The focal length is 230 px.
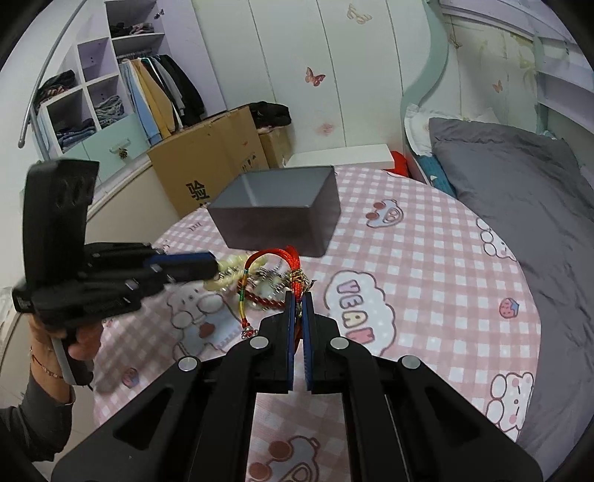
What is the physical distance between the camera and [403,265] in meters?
0.215

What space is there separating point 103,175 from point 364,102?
1.451 m

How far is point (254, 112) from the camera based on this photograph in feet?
3.461

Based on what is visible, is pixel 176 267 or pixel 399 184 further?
pixel 399 184

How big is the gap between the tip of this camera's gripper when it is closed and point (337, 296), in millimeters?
90

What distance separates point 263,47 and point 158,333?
1.504m

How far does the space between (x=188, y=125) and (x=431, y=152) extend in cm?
138.0

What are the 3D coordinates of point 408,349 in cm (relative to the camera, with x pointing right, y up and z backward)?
(8.8, -8.4, -15.0)

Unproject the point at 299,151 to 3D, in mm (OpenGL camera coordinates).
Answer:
(28, 608, -1469)

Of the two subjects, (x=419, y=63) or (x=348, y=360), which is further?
(x=419, y=63)

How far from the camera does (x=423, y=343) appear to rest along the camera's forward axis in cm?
15.0

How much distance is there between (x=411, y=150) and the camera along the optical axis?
108.4cm

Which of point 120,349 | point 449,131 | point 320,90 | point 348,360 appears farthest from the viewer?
point 320,90

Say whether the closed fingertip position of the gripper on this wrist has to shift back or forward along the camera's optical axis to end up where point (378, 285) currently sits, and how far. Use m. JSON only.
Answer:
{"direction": "forward", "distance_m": 0.076}

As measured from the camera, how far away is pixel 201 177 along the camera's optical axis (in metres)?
0.907

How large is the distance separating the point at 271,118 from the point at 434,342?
124.8 cm

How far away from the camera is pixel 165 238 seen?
14.81 inches

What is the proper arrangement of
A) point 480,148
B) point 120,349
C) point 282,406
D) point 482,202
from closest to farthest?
point 282,406
point 120,349
point 482,202
point 480,148

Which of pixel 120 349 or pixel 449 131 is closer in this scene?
pixel 120 349

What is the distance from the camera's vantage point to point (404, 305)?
18.1 centimetres

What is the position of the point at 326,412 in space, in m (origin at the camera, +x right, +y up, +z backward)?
(0.022, -0.123, -0.130)

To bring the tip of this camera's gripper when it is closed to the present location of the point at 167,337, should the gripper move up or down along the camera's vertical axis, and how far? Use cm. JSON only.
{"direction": "down", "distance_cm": 7.0}

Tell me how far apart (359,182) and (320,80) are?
1.152 meters

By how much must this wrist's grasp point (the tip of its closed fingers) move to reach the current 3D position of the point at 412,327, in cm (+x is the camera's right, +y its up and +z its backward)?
(9.5, -3.5, -3.4)

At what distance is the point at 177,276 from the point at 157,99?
1.267 meters

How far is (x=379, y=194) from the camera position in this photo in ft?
1.039

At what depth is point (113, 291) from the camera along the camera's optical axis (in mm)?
99
